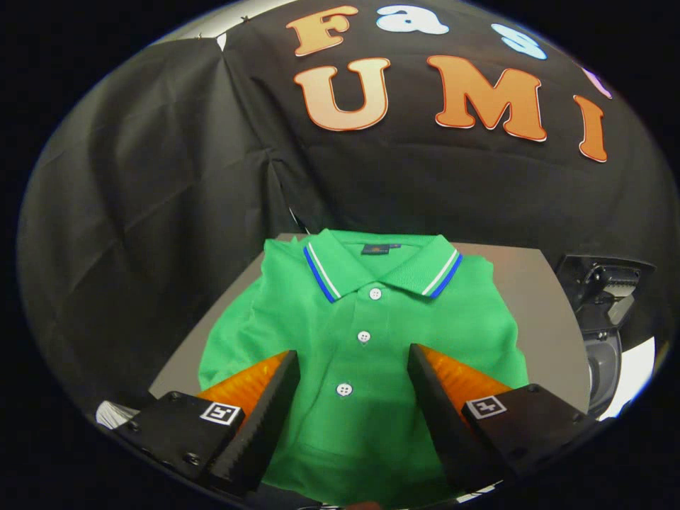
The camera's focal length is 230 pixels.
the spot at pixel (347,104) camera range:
0.59 m
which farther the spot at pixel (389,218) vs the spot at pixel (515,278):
The spot at pixel (389,218)
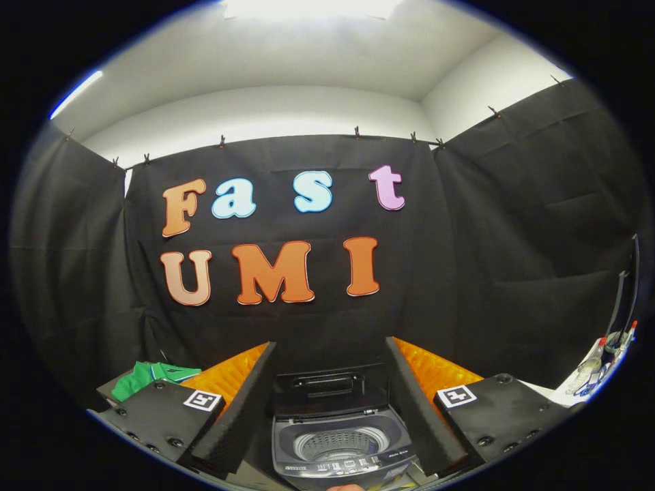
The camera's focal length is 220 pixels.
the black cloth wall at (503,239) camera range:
0.88 m
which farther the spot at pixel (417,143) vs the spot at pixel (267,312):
The spot at pixel (417,143)
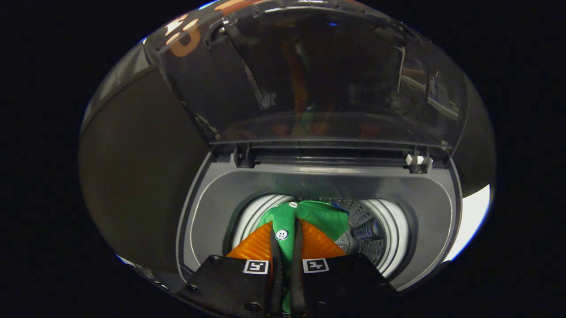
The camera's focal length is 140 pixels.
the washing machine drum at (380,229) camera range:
0.19 m
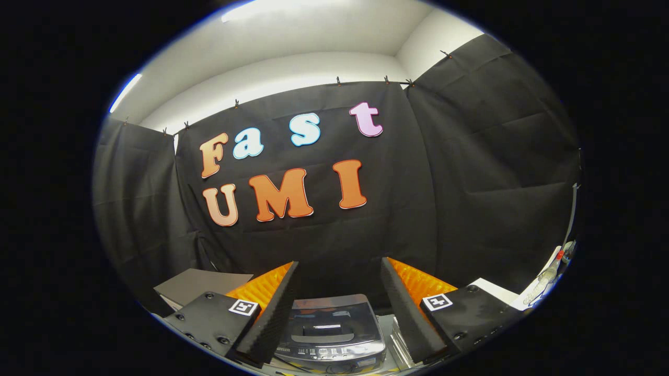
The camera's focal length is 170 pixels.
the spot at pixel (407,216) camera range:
1.04 m
